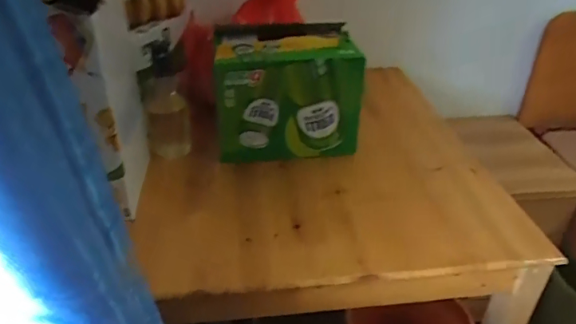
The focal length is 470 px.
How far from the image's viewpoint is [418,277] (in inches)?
26.64

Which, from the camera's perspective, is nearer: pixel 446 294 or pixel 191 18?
pixel 446 294

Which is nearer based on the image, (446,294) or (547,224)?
(446,294)

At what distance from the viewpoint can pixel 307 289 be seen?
2.177 ft

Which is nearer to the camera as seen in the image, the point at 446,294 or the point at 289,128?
the point at 446,294

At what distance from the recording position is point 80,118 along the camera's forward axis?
0.323 m

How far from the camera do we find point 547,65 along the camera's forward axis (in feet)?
4.004

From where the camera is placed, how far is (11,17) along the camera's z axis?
0.265 m

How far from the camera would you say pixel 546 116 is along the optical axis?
1283 millimetres

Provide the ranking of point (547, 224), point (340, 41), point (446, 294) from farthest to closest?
point (547, 224) > point (340, 41) > point (446, 294)

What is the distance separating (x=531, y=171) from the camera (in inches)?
45.65

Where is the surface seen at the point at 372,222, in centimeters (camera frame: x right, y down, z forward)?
(14.2, 10.1, 77.9)

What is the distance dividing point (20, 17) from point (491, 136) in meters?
1.198

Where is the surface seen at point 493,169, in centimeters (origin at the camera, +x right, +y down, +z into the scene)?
(50.9, 1.9, 115.3)

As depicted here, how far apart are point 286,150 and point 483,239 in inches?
14.85

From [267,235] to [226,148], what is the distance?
229 mm

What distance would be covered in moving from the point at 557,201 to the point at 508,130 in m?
0.269

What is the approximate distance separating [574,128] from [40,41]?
4.593ft

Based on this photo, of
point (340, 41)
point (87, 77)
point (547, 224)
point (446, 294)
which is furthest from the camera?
point (547, 224)

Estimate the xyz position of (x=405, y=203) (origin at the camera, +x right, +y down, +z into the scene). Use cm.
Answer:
(20.4, 7.3, 80.9)

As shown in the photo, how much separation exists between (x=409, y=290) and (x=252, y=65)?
0.446 meters

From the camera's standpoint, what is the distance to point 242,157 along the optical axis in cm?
90.3

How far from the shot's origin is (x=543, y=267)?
2.285 feet
